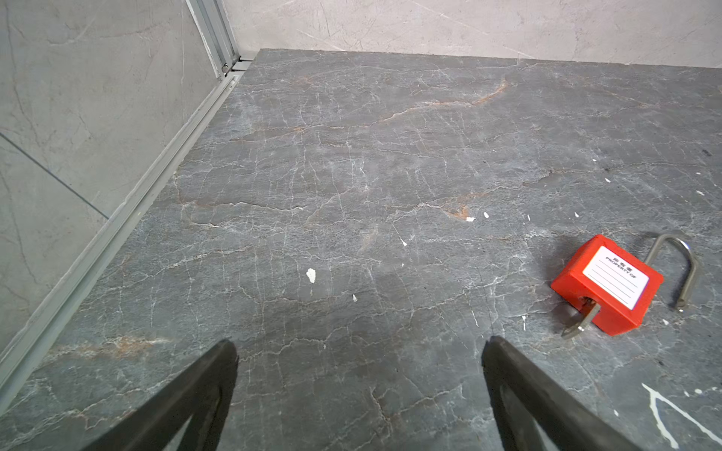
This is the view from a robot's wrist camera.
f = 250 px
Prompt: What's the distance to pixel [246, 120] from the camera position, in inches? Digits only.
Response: 11.0

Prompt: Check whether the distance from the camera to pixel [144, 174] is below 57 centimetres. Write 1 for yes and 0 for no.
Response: 1

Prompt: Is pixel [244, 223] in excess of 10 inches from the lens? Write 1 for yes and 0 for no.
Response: 0

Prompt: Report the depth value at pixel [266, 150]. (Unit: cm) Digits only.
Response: 25.0

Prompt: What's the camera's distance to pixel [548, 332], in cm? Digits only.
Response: 15.5

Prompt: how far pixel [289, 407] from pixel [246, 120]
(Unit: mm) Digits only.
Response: 255

